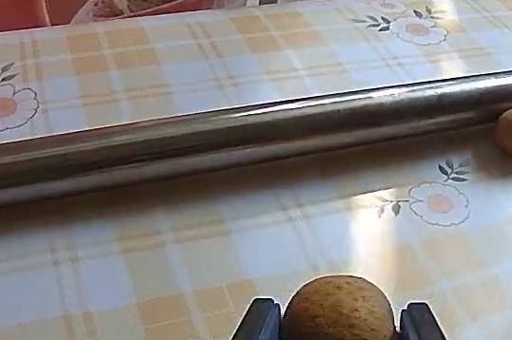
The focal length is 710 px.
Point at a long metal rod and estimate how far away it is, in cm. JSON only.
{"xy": [40, 168], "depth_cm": 28.0}
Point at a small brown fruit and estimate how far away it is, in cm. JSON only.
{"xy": [336, 327], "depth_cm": 13.8}
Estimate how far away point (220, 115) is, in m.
0.318
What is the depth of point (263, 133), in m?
0.322
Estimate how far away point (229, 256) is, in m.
0.292
